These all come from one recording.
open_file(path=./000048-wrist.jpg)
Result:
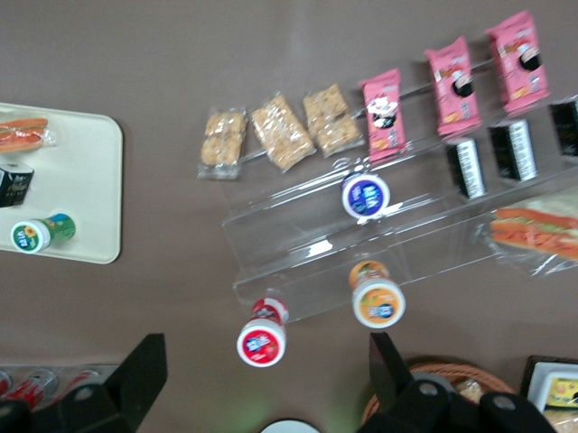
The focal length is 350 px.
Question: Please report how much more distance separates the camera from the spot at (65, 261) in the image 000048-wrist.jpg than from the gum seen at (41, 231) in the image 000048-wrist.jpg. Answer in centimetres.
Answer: 9.8

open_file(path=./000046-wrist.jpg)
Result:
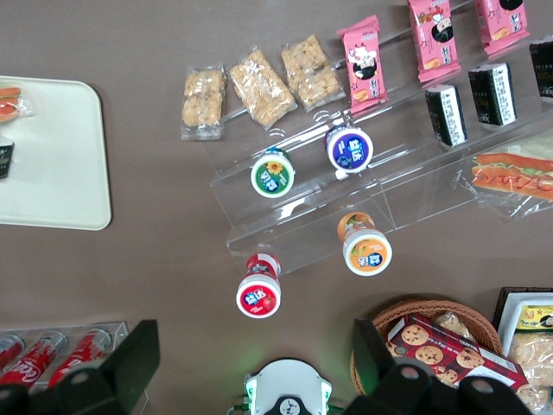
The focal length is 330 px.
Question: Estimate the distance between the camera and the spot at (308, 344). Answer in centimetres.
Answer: 71.0

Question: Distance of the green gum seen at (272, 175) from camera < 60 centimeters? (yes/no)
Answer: yes

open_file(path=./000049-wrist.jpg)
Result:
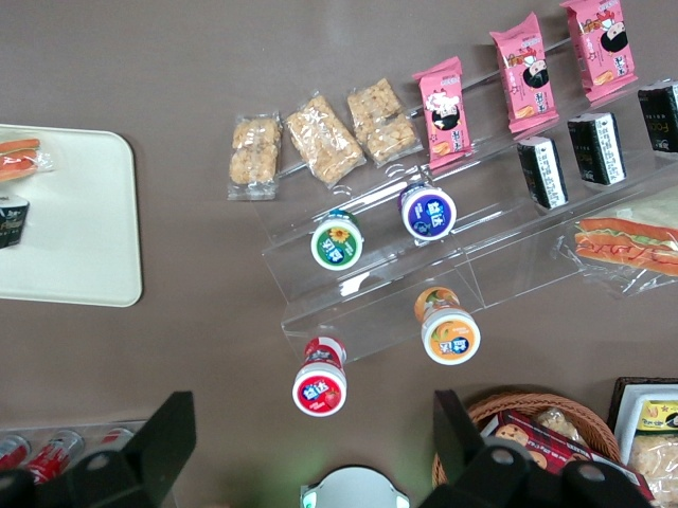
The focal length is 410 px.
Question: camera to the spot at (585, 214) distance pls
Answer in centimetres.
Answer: 45.1

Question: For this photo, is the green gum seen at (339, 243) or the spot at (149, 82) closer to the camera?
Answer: green gum seen at (339, 243)

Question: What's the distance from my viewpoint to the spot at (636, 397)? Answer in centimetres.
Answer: 62.8

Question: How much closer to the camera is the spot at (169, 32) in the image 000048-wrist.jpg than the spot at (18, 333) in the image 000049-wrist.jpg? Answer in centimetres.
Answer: 10.4

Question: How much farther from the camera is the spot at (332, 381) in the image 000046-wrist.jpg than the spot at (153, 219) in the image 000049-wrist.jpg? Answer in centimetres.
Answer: 13.1

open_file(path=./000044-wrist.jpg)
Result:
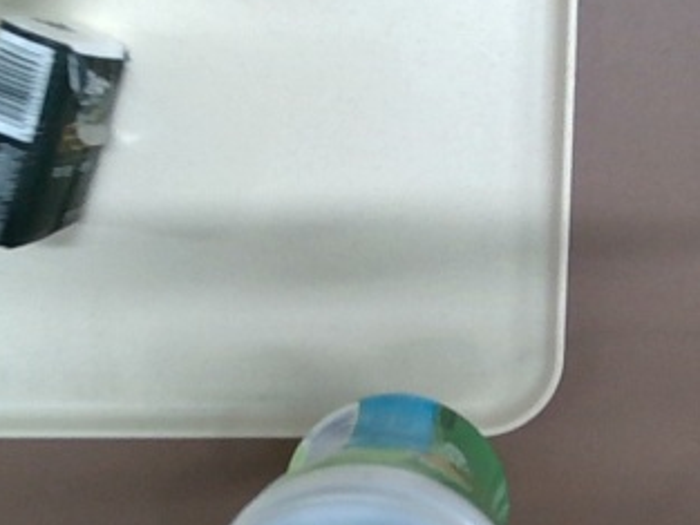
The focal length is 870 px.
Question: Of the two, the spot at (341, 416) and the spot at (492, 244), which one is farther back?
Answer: spot at (492, 244)

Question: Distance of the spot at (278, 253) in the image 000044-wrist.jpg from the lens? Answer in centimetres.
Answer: 34.8

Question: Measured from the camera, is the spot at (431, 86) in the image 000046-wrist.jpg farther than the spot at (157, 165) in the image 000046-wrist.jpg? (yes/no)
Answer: no

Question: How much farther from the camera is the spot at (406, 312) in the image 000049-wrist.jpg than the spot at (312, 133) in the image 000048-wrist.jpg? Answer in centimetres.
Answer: 9.4

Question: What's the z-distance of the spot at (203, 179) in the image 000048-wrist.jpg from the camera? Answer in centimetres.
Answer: 60.5

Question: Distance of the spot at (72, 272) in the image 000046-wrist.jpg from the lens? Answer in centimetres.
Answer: 66.9

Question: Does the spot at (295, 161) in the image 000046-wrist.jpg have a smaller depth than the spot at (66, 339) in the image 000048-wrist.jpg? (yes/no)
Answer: yes

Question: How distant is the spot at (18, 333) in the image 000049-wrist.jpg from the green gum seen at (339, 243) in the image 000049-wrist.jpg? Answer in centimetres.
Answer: 59.6

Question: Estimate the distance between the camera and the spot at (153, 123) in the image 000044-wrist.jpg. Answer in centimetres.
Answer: 34.0

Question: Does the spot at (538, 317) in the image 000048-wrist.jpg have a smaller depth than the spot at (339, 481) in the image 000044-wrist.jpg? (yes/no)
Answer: no

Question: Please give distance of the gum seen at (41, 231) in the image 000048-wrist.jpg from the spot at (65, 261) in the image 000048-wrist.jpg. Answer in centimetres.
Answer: 11.8

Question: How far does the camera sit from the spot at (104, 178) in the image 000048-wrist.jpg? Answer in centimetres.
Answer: 61.4

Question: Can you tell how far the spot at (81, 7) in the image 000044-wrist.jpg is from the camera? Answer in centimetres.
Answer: 33.2

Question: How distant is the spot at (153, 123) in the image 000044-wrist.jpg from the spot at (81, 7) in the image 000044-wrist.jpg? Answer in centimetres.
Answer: 4.9

